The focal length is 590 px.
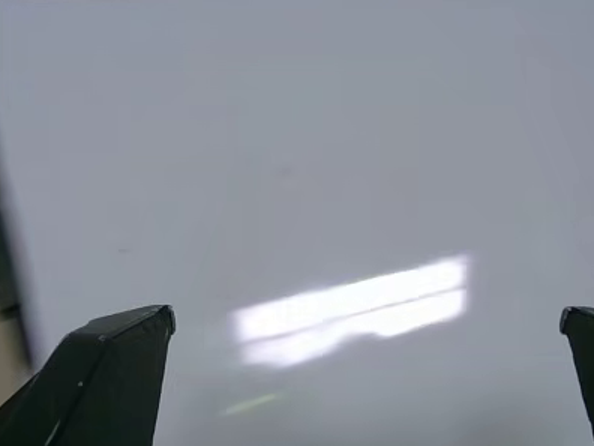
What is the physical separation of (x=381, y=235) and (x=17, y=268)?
0.106 m

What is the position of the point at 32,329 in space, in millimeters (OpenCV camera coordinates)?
(-68, 28, 153)

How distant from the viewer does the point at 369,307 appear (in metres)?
0.178

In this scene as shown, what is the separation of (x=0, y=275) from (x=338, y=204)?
0.099 meters

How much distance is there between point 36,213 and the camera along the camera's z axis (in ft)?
0.542

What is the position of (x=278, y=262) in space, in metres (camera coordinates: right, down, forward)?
(-0.005, 0.012, 0.178)

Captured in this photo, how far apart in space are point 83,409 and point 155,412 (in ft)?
0.097

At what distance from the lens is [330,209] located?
0.624ft

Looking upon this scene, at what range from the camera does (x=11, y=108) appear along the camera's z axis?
17.6cm

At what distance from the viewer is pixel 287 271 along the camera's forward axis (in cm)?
17.8

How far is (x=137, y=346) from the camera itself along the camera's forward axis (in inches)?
3.40

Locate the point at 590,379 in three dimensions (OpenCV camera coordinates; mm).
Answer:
(48, 26, 93)

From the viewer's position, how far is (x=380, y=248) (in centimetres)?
18.8

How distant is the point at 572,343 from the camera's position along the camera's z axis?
0.100 meters

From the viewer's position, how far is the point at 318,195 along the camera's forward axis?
0.627 ft
